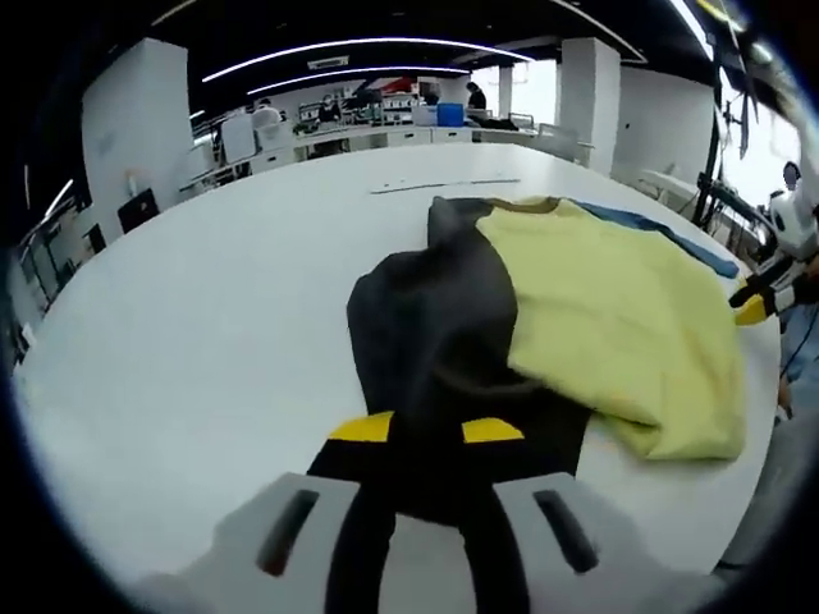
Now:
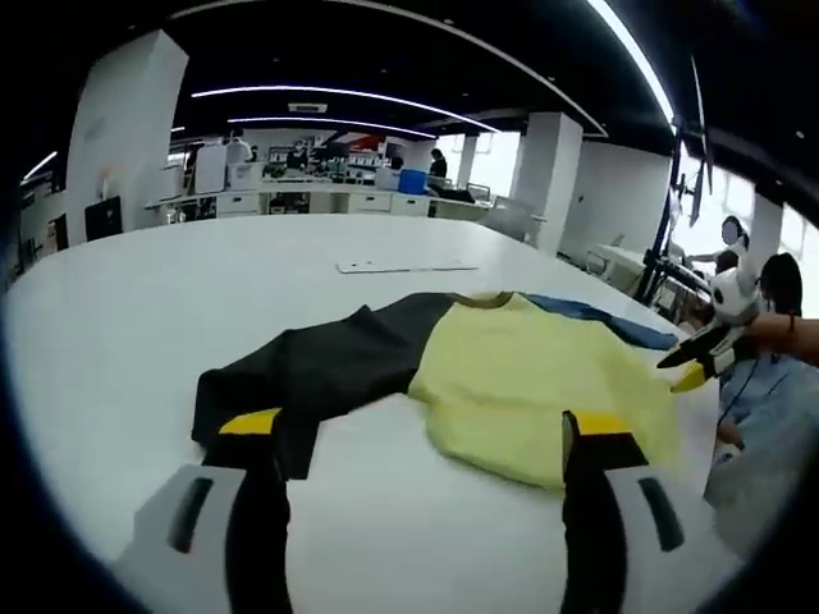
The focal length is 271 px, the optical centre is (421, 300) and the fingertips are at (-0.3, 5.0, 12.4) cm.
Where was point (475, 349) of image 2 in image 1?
[521, 251]
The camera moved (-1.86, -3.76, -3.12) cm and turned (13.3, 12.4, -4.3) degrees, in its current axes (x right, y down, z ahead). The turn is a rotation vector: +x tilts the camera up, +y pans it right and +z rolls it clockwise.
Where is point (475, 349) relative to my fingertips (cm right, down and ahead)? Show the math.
Same point in image 1: (521, 251)
Lens distortion: too large to triangulate
Depth by eye: about 29.1 cm
Right of the camera: about 5.9 cm
Down from the camera: about 5.4 cm
From the fingertips = (right, down, depth) - fingertips = (5.9, 5.4, 29.1) - (-0.3, 5.0, 12.4) = (6.2, 0.4, 16.7) cm
Between the fingers? no
